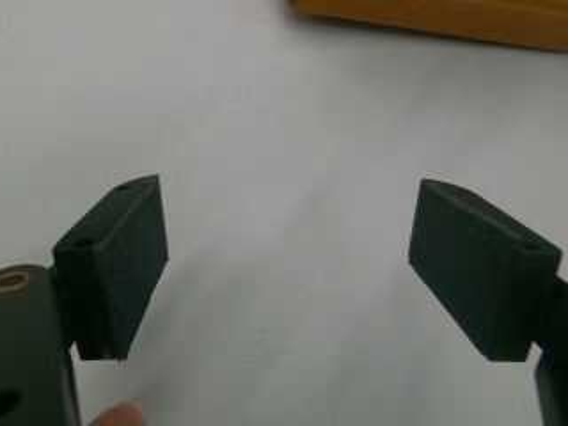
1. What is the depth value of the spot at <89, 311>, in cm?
Close to 6.9 centimeters.
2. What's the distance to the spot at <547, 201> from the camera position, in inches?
Estimated at 6.6 inches.
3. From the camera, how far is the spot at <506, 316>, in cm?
I'd say 7.6 centimeters.
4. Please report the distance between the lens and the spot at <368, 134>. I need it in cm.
I'd estimate 16.8 centimeters.
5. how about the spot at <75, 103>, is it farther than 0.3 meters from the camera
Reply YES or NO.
NO
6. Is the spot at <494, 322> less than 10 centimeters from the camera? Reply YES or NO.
YES
